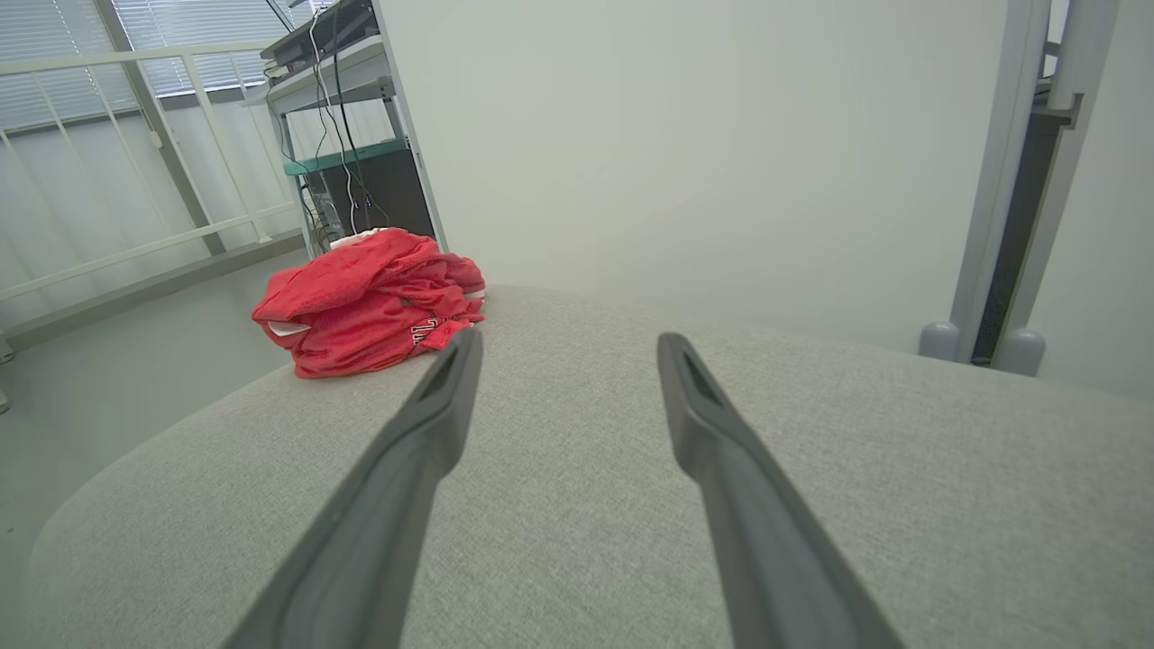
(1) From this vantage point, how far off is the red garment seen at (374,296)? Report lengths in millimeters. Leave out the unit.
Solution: 387
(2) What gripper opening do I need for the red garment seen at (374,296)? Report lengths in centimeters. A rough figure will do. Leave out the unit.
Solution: 11
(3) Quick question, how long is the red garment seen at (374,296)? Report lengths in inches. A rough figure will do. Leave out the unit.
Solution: 8
